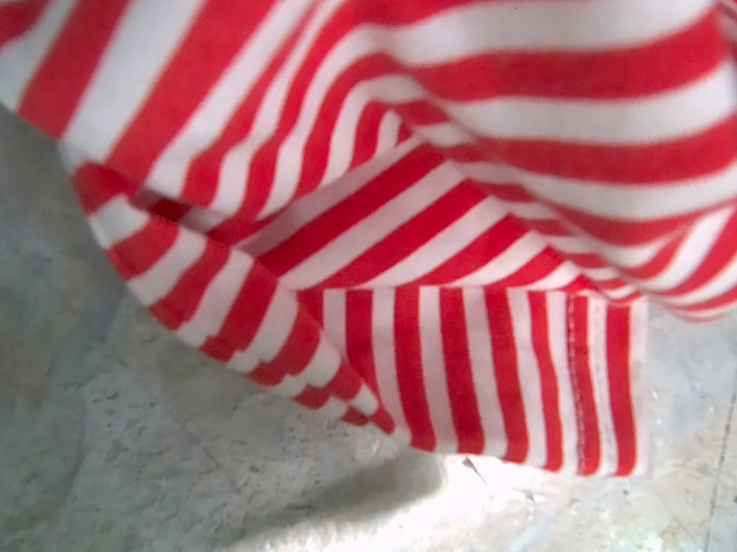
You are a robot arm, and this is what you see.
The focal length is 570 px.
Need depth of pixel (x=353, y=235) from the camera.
About 100 millimeters
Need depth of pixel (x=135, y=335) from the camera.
About 101 millimeters
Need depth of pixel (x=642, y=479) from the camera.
About 137 millimeters
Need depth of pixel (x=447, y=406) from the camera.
About 112 millimeters
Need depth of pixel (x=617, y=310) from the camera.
About 123 millimeters
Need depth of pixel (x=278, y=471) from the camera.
About 111 millimeters
